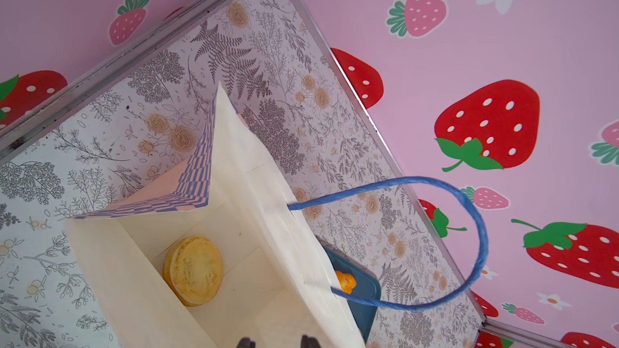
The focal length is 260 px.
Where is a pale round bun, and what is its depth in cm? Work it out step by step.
Location: (194, 264)
Endpoints: (175, 243), (214, 295)
Size in pixels = sqrt((214 - 175)^2 + (295 - 243)^2) = 65 px
Actual size ≈ 9.1 cm
Distance from the camera = focal length * actual size / size in pixels = 260 * 9.1 / 65 = 36.4 cm
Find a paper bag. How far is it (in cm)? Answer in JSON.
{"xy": [266, 291], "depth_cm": 47.1}
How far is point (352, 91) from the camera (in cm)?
58.1
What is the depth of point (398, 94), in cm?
53.9
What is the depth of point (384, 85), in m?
0.547
